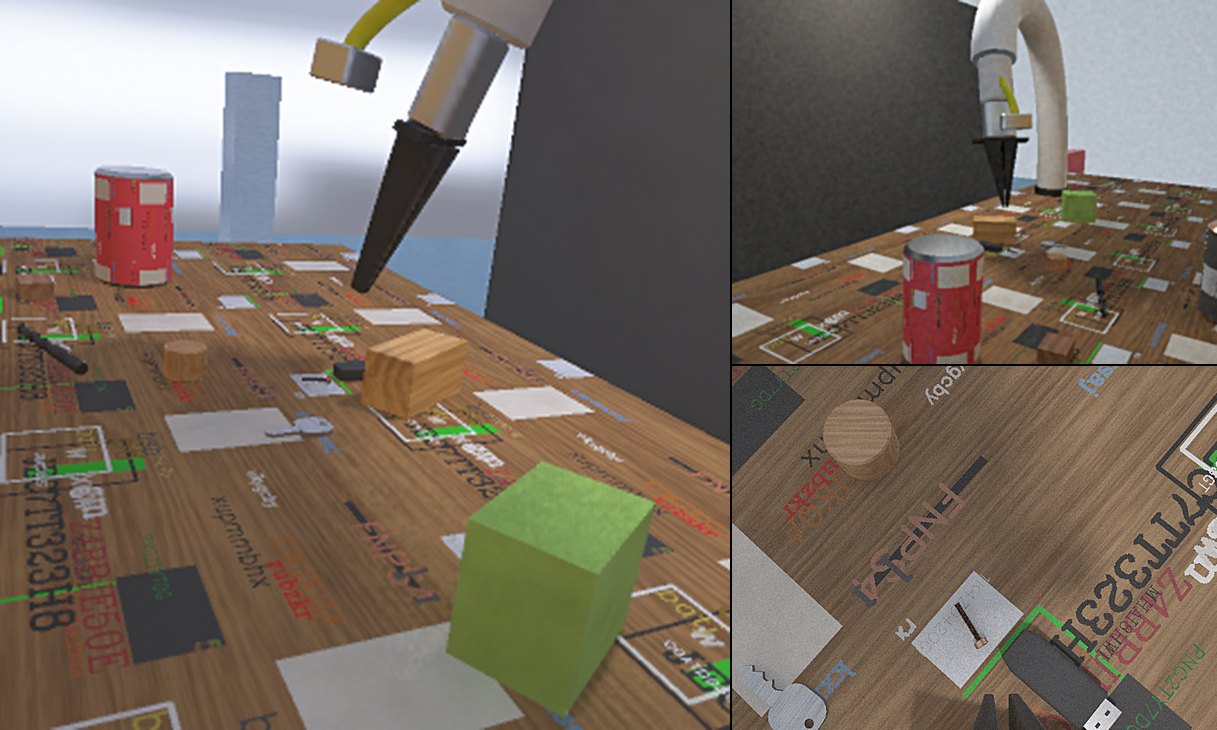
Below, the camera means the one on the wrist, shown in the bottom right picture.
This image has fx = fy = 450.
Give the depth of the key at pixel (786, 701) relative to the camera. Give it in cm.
Estimated at 18.6 cm.
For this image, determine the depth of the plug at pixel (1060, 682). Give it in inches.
The depth is 7.1 in.
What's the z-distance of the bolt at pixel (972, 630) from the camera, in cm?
19.0 cm.
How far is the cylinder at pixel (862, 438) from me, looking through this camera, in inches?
Looks like 7.3 in.
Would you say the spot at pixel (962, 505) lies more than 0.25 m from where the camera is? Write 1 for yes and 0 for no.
0
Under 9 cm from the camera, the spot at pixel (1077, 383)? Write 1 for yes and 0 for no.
0
